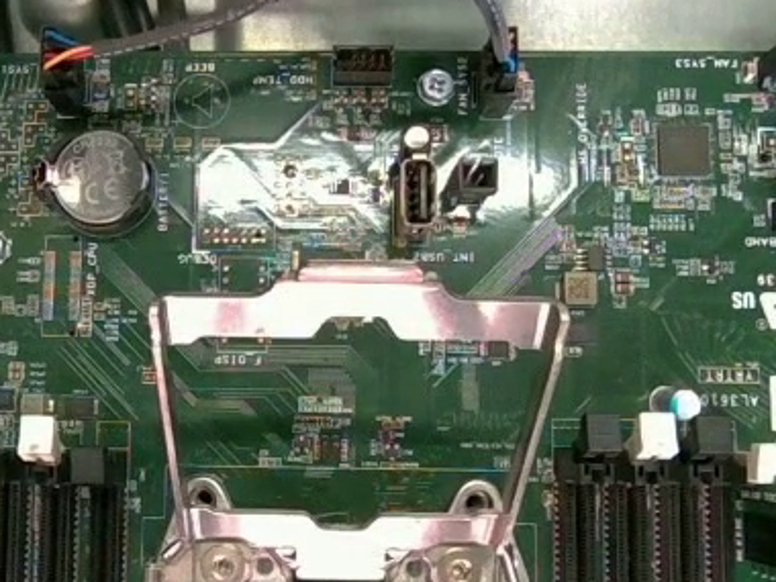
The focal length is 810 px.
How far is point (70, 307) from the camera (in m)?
0.171
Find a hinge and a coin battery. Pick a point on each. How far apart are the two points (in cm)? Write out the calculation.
Hinge: pixel (335, 566), depth ≈ 15.8 cm
Coin battery: pixel (101, 176), depth ≈ 16.8 cm
Offset across the image ≈ 9.2 cm
Depth offset = 16.8 - 15.8 = 1.0 cm
Total distance = √(offset across the image² + depth offset²) = √(9.2² + 1.0²) = 9.3 cm
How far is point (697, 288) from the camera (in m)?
0.167
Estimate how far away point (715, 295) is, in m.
0.166
